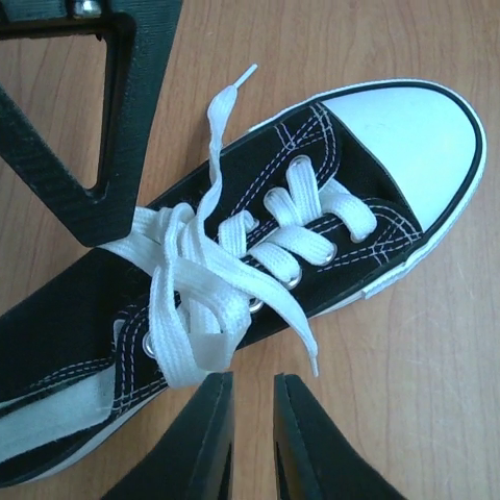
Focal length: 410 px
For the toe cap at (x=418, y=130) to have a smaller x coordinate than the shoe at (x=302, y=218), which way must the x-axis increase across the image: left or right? left
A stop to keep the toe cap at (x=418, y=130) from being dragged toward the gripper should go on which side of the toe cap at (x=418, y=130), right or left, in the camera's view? left
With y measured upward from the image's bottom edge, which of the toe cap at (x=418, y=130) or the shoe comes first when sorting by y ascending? the shoe
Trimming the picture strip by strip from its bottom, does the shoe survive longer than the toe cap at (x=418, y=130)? no
